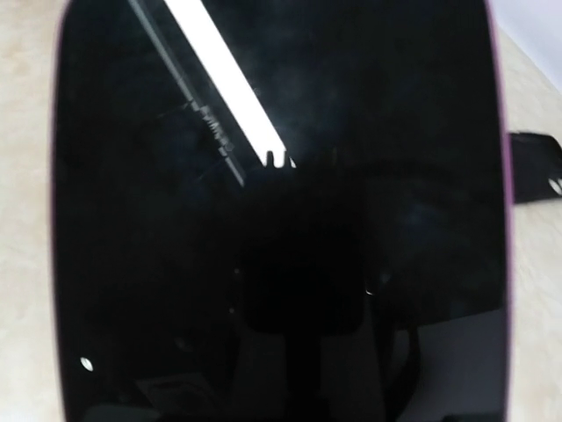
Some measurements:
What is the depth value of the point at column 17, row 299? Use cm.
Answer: 21.7
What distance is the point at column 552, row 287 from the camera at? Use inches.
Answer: 13.1
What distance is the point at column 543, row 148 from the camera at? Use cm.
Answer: 41.4
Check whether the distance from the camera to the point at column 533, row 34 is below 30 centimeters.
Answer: No.
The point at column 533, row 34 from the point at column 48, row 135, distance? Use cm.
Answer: 61.1
